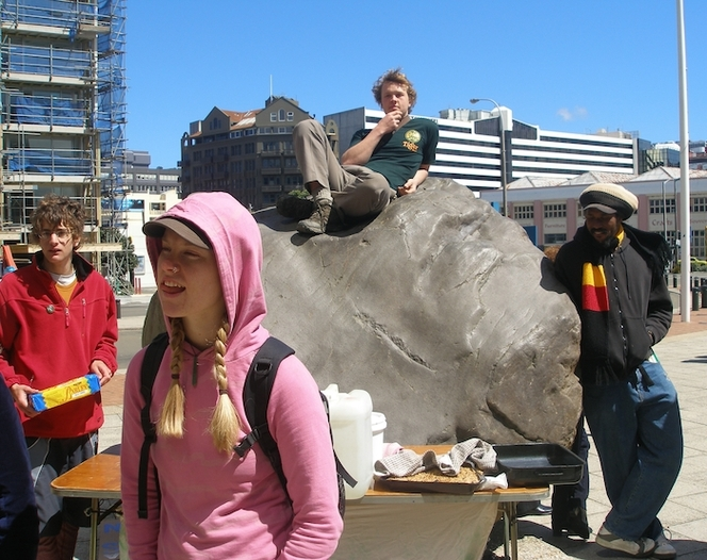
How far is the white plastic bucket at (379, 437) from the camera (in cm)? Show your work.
Endpoints: (377, 411), (379, 459)
True size ≈ 20.5 cm
Size in pixels = √((379 - 377)² + (459 - 411)²) = 48 px
Focal length ≈ 800 px
Depth = focal length · true size / size in pixels = 800 · 20.5 / 48 = 341.7 cm
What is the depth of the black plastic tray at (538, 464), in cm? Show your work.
Endpoints: (497, 467), (583, 462)
True size ≈ 36.3 cm
Size in pixels = √((583 - 497)² + (467 - 462)²) = 86 px
Depth = focal length · true size / size in pixels = 800 · 36.3 / 86 = 337.7 cm
